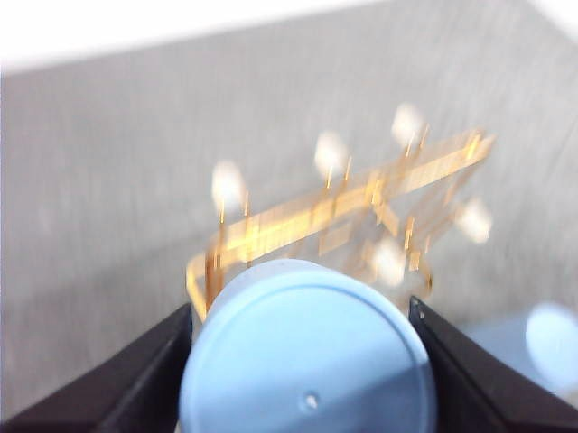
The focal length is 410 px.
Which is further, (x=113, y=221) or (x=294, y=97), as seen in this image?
(x=294, y=97)

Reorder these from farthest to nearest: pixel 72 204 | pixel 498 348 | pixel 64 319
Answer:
pixel 72 204 > pixel 64 319 > pixel 498 348

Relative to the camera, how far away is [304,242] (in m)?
0.449

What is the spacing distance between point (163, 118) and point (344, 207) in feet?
0.813

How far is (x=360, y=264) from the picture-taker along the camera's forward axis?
0.447m

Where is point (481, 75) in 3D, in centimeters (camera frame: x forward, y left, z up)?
(66.2, -29.0, 22.6)

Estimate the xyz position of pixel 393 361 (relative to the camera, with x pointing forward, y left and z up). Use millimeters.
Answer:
(94, -21, -33)

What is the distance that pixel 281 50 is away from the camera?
0.609 m

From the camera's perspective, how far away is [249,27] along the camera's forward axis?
62.3 centimetres

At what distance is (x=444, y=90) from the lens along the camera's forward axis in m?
0.625

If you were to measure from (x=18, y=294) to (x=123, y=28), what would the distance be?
0.353m

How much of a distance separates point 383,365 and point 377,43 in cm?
65.1

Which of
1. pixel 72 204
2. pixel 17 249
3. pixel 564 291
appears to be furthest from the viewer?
pixel 564 291

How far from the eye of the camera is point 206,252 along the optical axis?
1.394ft

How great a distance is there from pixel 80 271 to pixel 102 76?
0.270 m

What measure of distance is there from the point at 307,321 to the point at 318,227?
371 millimetres

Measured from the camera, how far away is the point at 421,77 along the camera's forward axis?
633mm

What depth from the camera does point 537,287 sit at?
47.2 centimetres

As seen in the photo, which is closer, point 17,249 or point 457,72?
point 17,249

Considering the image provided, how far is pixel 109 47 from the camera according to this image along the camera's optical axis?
545 millimetres

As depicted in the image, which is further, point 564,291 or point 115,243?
point 564,291

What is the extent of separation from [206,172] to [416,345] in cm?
41.3

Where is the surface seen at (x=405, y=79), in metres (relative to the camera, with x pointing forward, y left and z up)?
(0.624, -0.159, 0.207)
